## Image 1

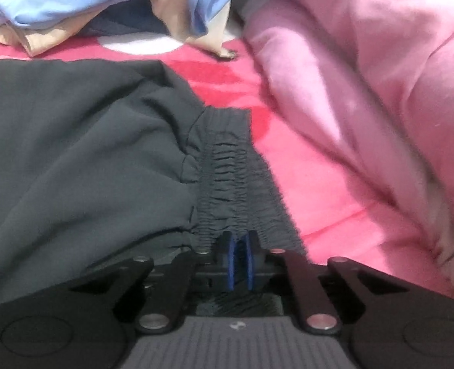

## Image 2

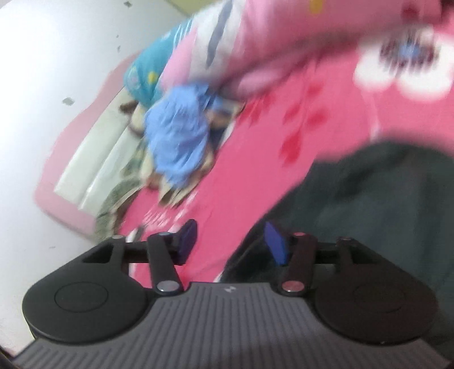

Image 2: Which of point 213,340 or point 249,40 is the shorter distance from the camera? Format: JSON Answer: {"result": "point 213,340"}
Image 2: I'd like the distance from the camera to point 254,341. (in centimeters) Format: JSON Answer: {"result_cm": 3.9}
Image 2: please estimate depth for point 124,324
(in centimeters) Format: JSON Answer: {"result_cm": 3.9}
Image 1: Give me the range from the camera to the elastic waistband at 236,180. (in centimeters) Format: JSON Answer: {"result_cm": 15.3}
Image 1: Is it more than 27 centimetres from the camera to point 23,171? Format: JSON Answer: {"result": false}
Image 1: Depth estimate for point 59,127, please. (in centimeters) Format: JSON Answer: {"result_cm": 15.2}
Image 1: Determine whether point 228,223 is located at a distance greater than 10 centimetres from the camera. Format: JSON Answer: {"result": true}
